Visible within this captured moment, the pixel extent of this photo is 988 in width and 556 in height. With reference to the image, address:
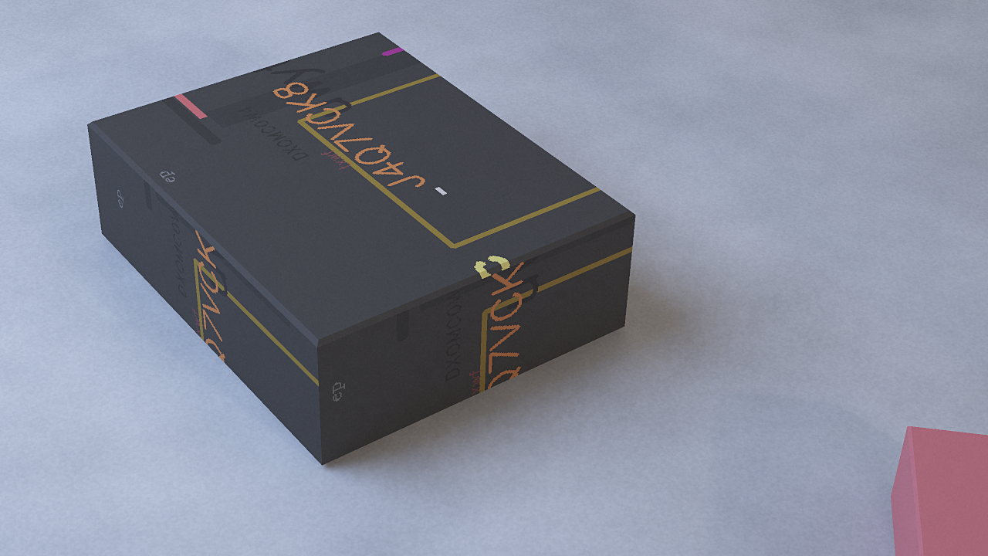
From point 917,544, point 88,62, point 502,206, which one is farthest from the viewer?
point 88,62

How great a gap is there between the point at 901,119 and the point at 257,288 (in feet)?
0.571

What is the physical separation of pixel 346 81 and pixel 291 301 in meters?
0.074

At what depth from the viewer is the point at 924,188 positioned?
0.358 meters

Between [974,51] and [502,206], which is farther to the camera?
[974,51]

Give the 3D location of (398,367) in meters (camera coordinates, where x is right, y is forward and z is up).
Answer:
(-0.016, 0.280, -0.015)

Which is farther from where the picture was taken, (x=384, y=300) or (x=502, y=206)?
(x=502, y=206)

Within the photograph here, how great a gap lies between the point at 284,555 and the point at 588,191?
0.088m

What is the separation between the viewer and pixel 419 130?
319mm

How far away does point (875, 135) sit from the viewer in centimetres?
37.5

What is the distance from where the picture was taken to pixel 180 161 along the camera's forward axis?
12.10 inches

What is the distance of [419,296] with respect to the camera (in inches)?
10.86

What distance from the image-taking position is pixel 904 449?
27.1 centimetres

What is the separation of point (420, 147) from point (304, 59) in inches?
1.63

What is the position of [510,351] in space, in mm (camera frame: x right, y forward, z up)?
(3, 297, -13)

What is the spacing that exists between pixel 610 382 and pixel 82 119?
0.144 m

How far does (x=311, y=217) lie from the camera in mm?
294

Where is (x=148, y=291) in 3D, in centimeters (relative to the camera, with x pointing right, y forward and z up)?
(-6.7, 32.0, -0.3)

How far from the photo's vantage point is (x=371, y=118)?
1.056ft

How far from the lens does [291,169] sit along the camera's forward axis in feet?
1.005

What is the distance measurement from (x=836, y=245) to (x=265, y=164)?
11.8 cm

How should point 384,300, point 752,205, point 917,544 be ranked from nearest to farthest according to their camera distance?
1. point 917,544
2. point 384,300
3. point 752,205
